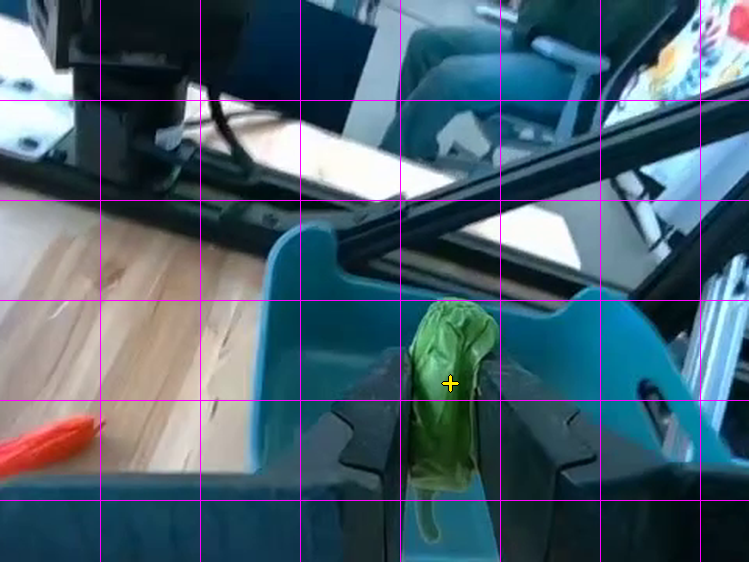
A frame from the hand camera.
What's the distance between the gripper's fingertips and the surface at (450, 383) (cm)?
around 1.4 cm

